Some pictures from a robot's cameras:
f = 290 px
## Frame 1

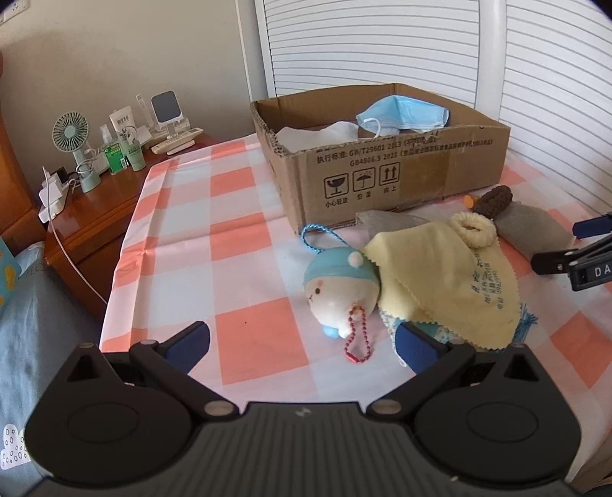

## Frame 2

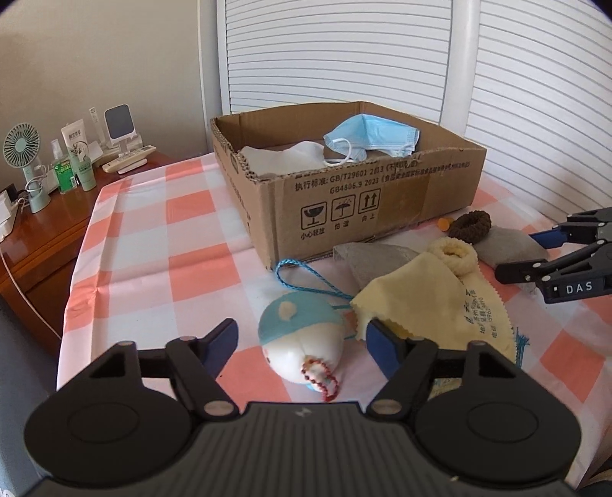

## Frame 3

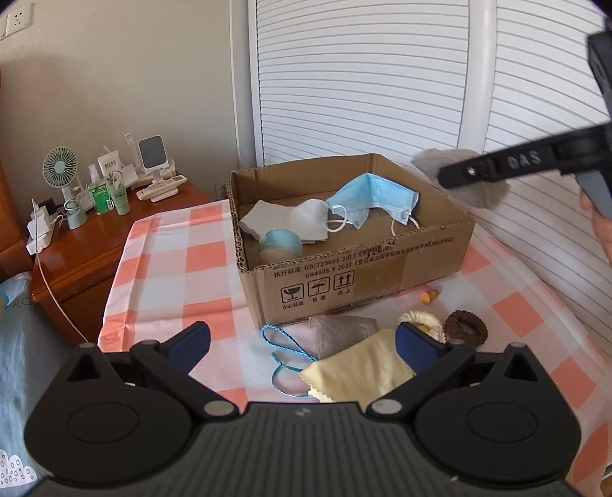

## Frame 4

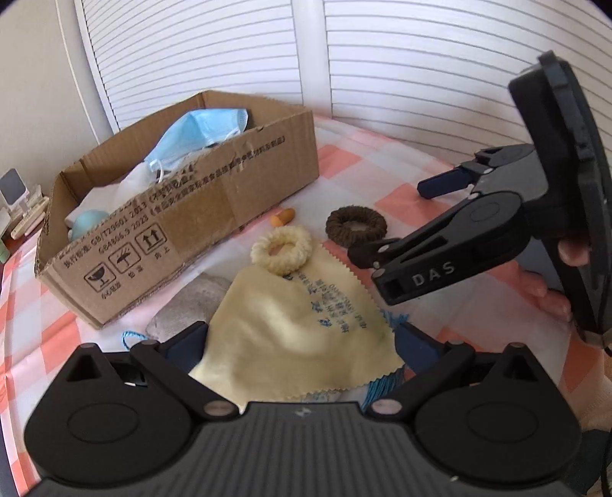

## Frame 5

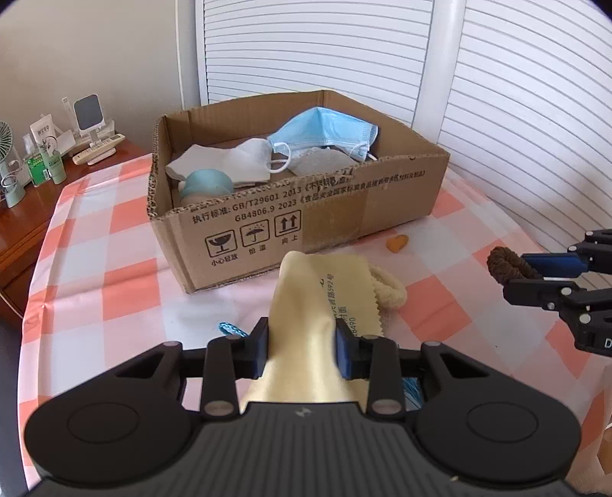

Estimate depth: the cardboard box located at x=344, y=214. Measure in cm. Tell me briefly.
About 21.9 centimetres.
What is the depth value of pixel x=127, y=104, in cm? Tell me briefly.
68.1 centimetres.
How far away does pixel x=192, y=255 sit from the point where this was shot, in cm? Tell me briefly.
I'd say 18.0 centimetres.
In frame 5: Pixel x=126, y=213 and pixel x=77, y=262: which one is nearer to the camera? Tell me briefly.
Closer: pixel x=77, y=262
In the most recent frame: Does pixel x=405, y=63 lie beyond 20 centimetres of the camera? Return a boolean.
true
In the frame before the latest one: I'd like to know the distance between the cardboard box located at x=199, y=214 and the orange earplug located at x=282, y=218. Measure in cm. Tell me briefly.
About 7.0 centimetres.
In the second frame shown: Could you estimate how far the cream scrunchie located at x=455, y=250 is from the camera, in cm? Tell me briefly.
22.9 centimetres, roughly.
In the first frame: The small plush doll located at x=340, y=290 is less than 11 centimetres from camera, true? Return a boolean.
false
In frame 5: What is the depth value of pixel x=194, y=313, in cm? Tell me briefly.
It's about 19.8 centimetres away.
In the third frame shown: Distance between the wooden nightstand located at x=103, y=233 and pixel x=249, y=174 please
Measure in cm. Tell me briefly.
38.5 centimetres
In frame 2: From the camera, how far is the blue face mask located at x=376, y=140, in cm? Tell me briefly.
Roughly 35.6 centimetres.
